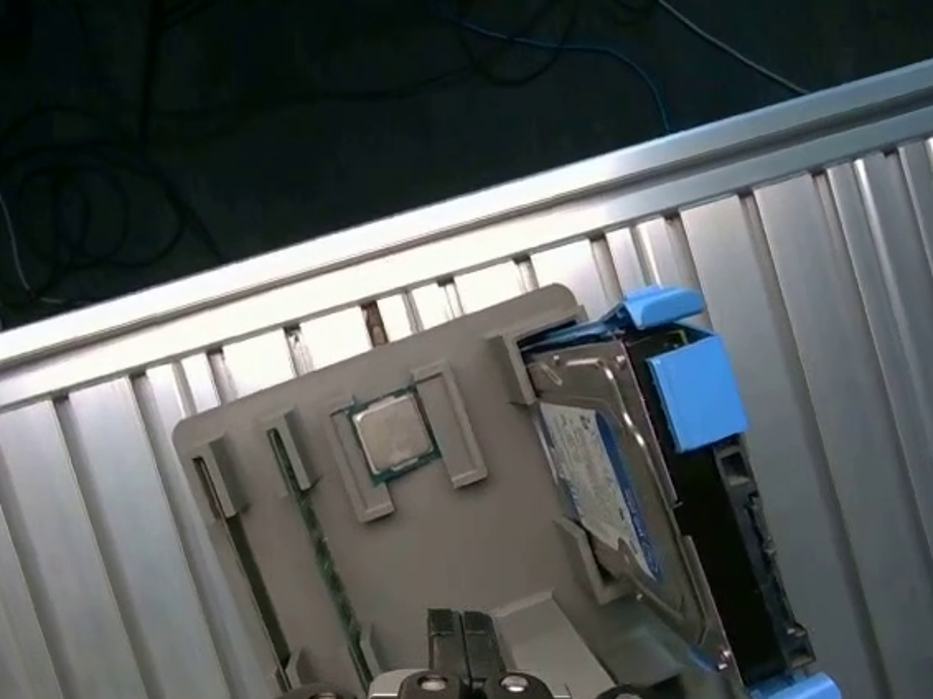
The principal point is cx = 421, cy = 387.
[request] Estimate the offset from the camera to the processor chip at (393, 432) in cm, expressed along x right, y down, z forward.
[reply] -1.3, 2.1, 30.6
